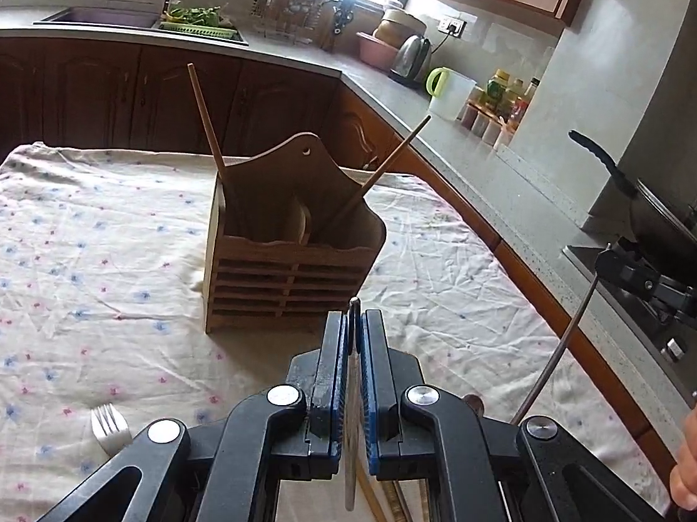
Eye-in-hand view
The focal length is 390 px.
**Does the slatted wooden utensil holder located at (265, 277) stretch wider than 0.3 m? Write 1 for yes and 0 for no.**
0

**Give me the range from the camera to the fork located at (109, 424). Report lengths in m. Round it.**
0.22 m

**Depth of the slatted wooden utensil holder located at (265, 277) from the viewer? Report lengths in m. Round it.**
0.32 m

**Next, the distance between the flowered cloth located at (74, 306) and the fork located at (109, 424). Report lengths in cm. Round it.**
13 cm

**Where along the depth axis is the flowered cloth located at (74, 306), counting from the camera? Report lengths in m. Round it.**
0.29 m

